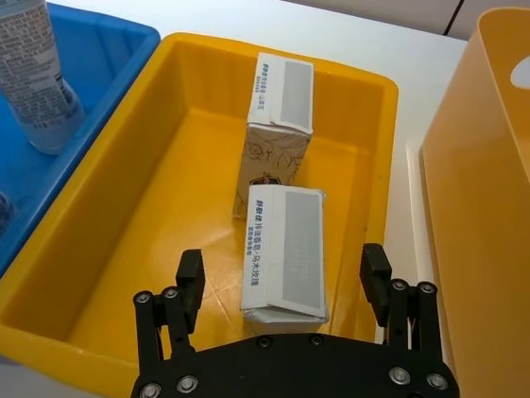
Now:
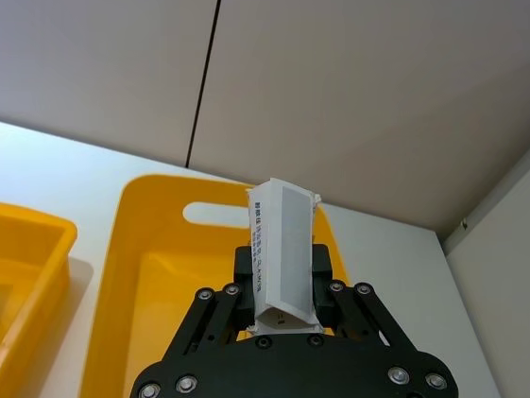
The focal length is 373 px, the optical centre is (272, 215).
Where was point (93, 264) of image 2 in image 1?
hidden
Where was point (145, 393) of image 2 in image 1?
on the gripper
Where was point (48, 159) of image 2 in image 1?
[304, 34]
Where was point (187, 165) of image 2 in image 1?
[446, 33]
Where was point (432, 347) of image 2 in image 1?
out of view
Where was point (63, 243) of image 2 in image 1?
[388, 108]
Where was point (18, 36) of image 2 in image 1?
out of view
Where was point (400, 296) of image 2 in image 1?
out of view
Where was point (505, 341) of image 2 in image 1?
out of view
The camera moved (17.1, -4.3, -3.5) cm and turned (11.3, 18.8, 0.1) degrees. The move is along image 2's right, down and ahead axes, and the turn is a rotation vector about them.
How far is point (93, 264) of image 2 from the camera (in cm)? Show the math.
In image 1: hidden, so can't triangulate
Estimated depth ~ 38.2 cm
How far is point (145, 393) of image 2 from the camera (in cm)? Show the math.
In image 1: it moves with the camera, so can't triangulate
Estimated depth ~ 10.7 cm
